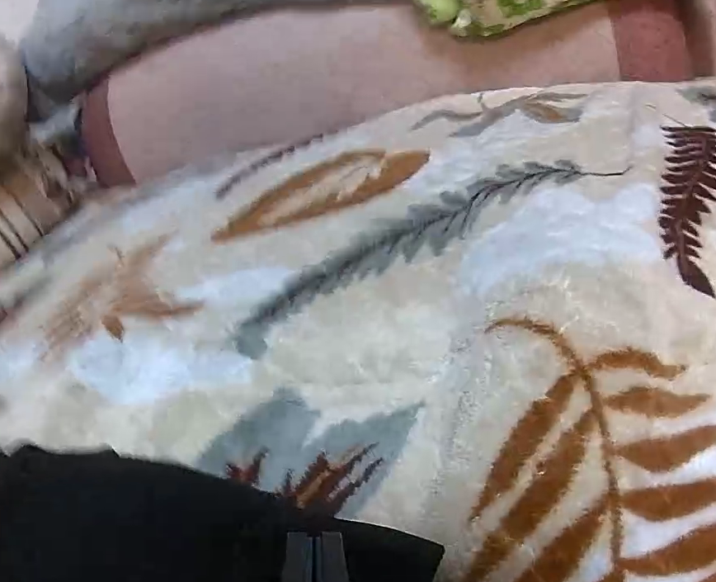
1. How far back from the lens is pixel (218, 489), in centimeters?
It's 14.5 cm away.
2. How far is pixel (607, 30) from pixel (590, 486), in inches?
20.1 in
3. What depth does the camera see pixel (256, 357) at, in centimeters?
22.7 cm or so.
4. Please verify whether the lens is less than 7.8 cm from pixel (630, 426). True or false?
False.
